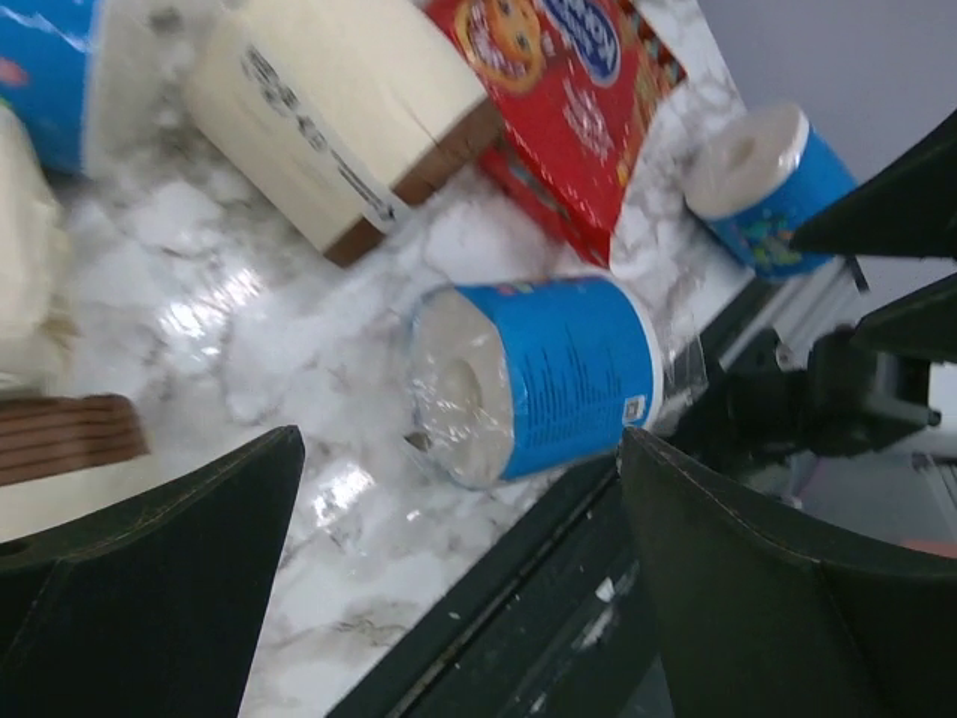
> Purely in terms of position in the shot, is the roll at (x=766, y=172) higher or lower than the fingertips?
Higher.
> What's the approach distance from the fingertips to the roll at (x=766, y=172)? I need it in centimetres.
About 33.1 cm.
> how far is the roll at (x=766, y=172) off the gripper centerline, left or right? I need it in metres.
0.232 m to the right.
